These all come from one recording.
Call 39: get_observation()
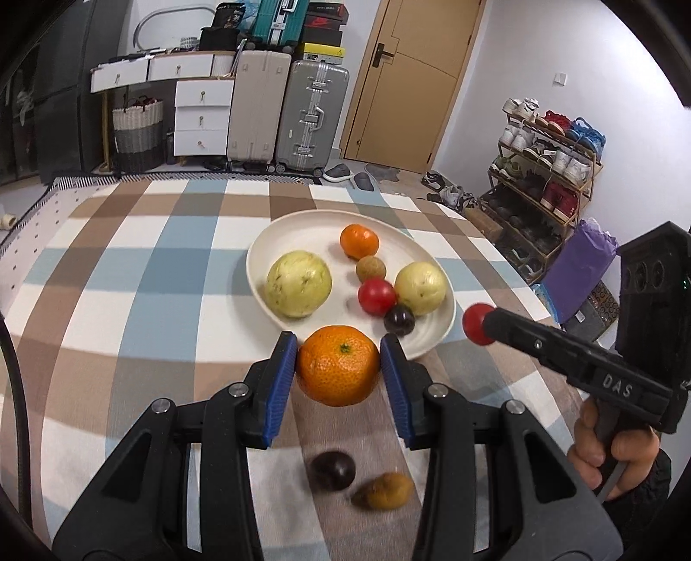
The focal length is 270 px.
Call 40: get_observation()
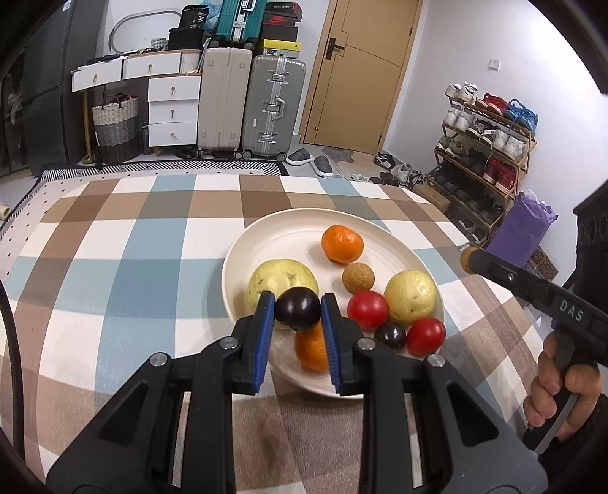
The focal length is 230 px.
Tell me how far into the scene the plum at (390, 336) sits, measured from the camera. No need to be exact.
171 mm

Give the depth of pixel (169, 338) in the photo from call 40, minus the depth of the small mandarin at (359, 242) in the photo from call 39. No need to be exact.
-144 mm

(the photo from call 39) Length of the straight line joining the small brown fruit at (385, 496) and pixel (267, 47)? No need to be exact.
2076 mm

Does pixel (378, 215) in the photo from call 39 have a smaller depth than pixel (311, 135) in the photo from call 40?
Yes

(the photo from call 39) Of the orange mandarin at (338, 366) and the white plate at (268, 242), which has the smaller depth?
The orange mandarin

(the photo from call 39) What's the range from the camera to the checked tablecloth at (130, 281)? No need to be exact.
215 mm

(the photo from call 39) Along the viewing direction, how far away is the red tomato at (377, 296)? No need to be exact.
246 mm

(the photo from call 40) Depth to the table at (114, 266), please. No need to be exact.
192 mm

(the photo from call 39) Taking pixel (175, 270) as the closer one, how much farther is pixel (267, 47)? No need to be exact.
1028 mm

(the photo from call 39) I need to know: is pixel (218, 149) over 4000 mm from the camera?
No

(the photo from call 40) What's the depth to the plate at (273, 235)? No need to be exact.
259 mm

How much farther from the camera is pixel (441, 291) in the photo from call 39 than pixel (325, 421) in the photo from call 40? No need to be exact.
110 mm

